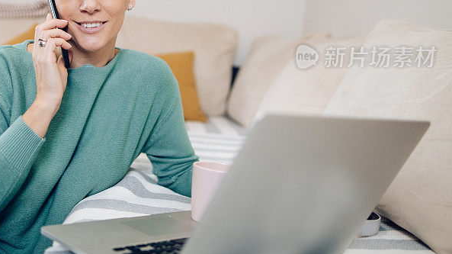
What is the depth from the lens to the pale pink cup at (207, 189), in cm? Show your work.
Edges: (227, 162), (194, 221)
Actual span across the line of sight ≈ 10.1 cm
Apparent span = √((227 - 194)² + (221 - 162)²) = 68 px
Focal length ≈ 490 px
Distance from the camera = focal length × actual span / apparent span = 490 × 10.1 / 68 = 72.8 cm
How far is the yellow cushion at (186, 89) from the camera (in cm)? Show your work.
Edges: (174, 52), (188, 121)
Actual span across the line of sight ≈ 34.1 cm
Apparent span = √((188 - 174)² + (121 - 52)²) = 70 px
Distance from the camera = focal length × actual span / apparent span = 490 × 34.1 / 70 = 238.7 cm
